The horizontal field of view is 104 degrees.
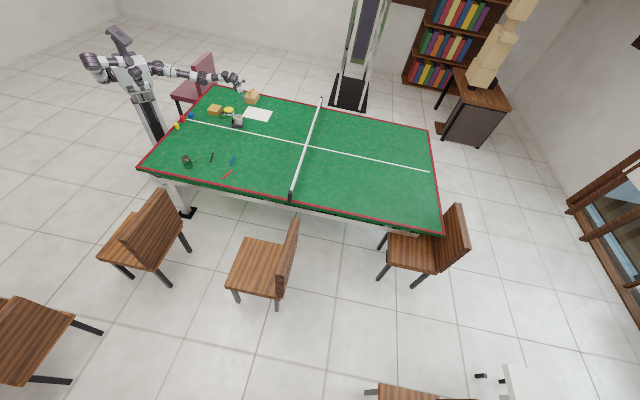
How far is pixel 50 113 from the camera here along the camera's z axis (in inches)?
138.10

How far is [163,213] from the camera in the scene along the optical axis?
187.5 cm

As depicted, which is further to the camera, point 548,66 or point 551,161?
point 548,66

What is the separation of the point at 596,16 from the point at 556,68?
78.2 cm

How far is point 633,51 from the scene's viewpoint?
3.38 meters

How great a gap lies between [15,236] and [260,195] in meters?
2.45

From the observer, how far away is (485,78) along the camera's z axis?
3616 mm

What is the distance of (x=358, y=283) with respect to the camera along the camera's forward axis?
2.57 m

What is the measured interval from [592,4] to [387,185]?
5.18 m

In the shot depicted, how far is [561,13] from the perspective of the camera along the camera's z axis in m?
4.48

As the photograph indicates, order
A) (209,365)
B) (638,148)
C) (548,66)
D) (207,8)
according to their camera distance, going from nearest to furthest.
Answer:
(209,365) → (638,148) → (548,66) → (207,8)

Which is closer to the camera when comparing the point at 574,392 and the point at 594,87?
the point at 574,392

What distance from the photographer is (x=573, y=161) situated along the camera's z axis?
3876 millimetres

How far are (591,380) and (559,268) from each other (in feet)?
3.79

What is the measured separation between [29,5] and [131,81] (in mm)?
4335

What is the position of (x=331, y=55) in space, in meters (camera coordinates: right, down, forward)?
(0.257, -3.231, 5.661)

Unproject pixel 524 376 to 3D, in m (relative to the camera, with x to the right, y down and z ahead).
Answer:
(1.444, 1.246, 1.788)

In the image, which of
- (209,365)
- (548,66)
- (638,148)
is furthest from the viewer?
(548,66)

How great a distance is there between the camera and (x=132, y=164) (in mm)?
3141

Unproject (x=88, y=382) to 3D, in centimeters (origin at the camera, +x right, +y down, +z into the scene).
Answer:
(-168.7, 133.0, 184.5)

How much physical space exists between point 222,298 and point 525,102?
21.376ft

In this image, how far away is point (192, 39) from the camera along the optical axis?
17.929 feet

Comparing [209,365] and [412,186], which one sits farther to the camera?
[412,186]
